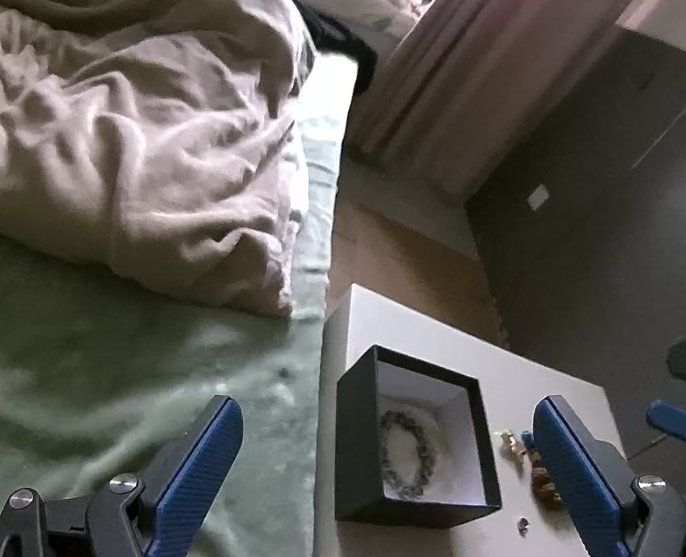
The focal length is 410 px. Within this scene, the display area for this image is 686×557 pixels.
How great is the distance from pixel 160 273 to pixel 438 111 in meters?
1.519

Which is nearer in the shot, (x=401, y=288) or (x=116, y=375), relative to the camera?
(x=116, y=375)

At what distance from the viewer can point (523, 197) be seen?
1.466 metres

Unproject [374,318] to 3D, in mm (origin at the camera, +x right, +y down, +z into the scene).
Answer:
(31, 39, 394)

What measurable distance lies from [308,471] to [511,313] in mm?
1199

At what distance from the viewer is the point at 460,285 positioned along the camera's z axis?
1386mm

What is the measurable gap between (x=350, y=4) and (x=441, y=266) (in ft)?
3.616

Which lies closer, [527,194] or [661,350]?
[661,350]

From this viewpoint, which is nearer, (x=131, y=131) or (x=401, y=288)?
(x=131, y=131)

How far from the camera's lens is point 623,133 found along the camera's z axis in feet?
3.428

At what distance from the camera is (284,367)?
0.312 m

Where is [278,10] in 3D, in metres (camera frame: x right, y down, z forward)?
(-0.107, -0.402, 0.508)

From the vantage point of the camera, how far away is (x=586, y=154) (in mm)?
1198

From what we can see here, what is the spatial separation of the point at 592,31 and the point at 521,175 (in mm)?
715

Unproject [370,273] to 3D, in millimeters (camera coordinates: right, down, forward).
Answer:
(81, -13, 1199)

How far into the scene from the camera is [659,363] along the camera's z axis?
0.711 m

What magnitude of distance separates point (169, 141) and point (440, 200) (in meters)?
1.627

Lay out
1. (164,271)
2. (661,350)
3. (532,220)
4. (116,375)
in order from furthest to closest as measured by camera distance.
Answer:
1. (532,220)
2. (661,350)
3. (164,271)
4. (116,375)

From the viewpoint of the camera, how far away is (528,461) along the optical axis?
35.6cm

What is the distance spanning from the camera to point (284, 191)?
0.428 metres

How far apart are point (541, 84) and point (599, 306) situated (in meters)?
0.960

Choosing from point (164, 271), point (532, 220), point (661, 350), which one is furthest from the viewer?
point (532, 220)

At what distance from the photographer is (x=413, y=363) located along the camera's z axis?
0.967ft
